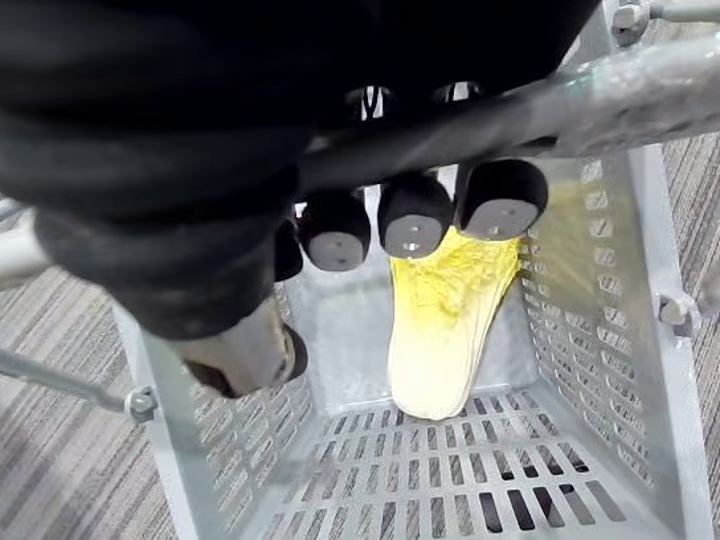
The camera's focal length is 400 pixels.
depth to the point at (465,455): 10.8 inches
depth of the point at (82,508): 24.7 inches
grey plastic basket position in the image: (593,338)
